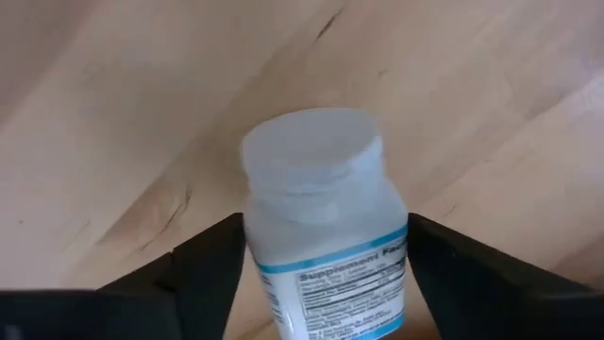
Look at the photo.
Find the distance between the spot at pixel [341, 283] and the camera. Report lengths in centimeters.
Approximately 9 cm.

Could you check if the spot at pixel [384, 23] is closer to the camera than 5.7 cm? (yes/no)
No.

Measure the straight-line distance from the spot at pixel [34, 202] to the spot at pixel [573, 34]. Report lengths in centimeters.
Approximately 20 cm.

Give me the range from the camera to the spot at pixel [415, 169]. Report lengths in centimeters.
Approximately 13 cm.

